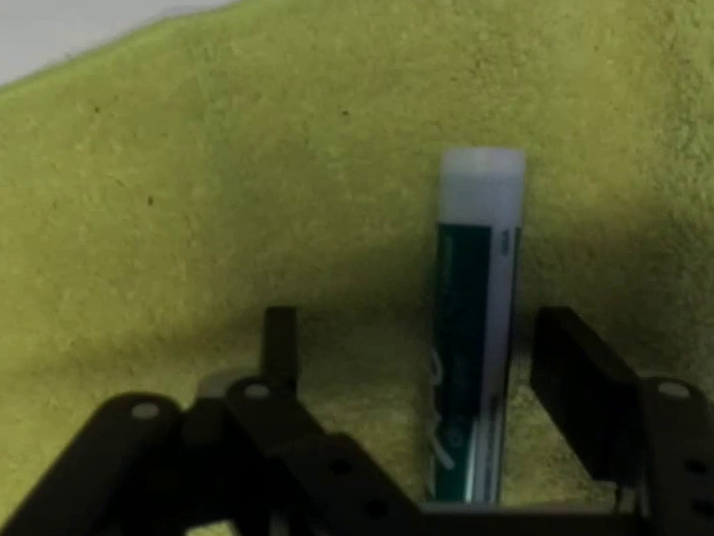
what depth is the spot at column 175, row 45 at

around 16.3 cm

What's the depth to the unfolded yellow-green towel at column 53, row 236?

around 16.8 cm

depth of the spot at column 68, row 460

around 10.0 cm

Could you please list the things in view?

There is a green-and-white tube-shaped object, a yellow-green cloth, part of a pale surface and a black gripper.

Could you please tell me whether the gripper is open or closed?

The gripper is open, with a clear gap between its fingers.

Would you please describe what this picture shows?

A robot's black gripper is positioned over a yellow-green cloth, with a slim green-and-white tube-shaped object with a whitish end between its fingers.

From the camera, how far is the green-and-white marker at column 468, row 312?

around 16.3 cm

